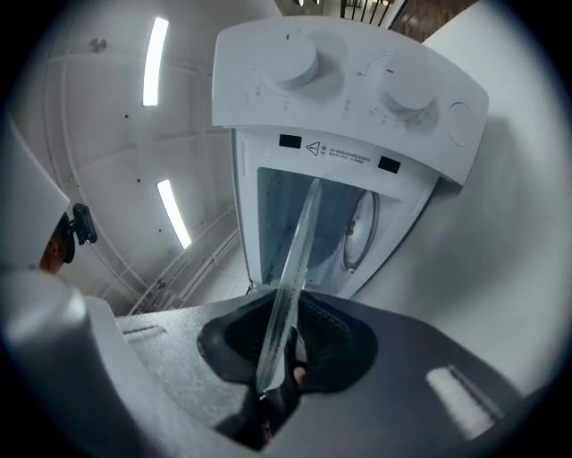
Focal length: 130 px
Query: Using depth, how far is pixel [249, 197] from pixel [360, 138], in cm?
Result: Approximately 11.9 centimetres
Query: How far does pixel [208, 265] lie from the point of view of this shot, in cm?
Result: Approximately 223.7 centimetres
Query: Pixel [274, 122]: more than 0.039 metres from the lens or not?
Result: Yes
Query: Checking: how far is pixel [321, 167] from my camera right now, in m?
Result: Approximately 0.110 metres
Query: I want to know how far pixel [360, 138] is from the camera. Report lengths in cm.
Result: Approximately 6.8 centimetres
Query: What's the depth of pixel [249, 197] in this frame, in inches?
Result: Approximately 5.8 inches
